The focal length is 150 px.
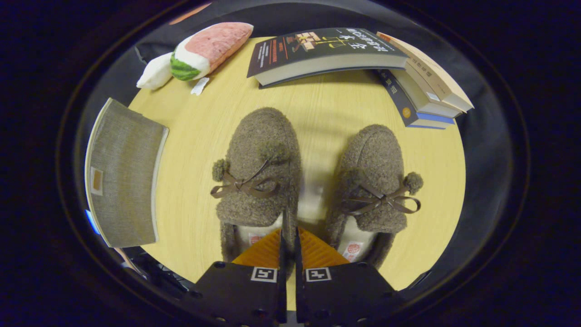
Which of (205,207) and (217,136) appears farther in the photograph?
(217,136)

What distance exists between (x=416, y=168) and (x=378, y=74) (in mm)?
239

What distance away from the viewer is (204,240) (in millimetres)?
162

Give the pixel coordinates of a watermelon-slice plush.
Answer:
[204,50]

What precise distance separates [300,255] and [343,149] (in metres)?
0.16

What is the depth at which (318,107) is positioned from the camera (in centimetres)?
21.0

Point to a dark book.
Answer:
(317, 52)

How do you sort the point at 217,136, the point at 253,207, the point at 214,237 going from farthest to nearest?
the point at 217,136
the point at 214,237
the point at 253,207

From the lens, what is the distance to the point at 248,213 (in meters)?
0.10

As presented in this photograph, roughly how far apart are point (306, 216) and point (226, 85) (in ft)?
0.99

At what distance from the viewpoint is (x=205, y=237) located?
0.16 m

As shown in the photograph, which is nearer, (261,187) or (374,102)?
(261,187)

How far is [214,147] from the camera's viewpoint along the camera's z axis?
0.19 meters

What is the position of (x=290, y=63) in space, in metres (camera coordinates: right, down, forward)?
(-0.006, -0.171, 0.161)

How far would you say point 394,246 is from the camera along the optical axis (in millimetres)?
157

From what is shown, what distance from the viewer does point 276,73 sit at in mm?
182

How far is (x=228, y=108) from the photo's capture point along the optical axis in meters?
0.21

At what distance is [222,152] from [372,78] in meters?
0.34

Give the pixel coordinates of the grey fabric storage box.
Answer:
(122,175)

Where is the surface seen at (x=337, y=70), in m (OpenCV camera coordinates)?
(0.068, -0.173, 0.174)
